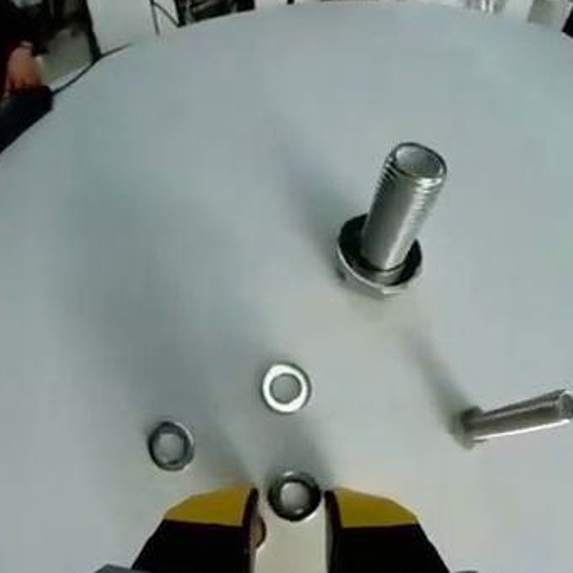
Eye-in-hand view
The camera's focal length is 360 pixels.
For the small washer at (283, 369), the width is 1.8 cm.
